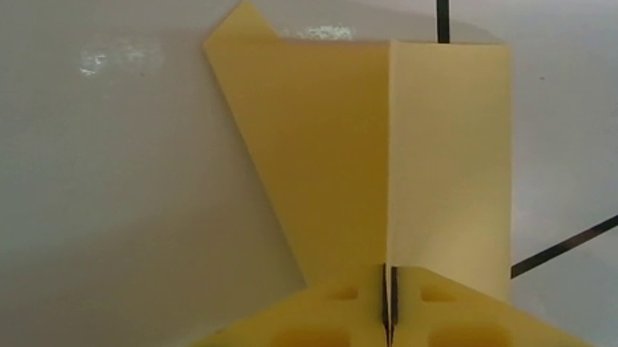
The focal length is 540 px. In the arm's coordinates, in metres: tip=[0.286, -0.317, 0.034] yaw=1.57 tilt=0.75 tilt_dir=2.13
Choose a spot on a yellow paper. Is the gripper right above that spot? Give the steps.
Yellow paper: at (358, 136)
Where the gripper would land: (320, 253)
Gap right in the picture: about 0.010 m
Gap up in the picture: about 0.024 m
Picture right, in the arm's axes = (cos(yaw), sin(yaw)) = (cos(1.57), sin(1.57)) = (0.001, 1.000)
Picture up, in the arm's axes = (-sin(yaw), cos(yaw)) = (-1.000, 0.001)
Move = gap right * picture right + gap up * picture up = 0.010 * (0.001, 1.000) + 0.024 * (-1.000, 0.001) = (-0.024, 0.010) m
Target = tip + move = (0.286, -0.317) + (-0.024, 0.010) = (0.262, -0.307) m
Length of the move = sqrt((-0.024)^2 + 0.010^2) = 0.026 m
Lined up (within 0.02 m)? 0.026 >= 0.02, so no
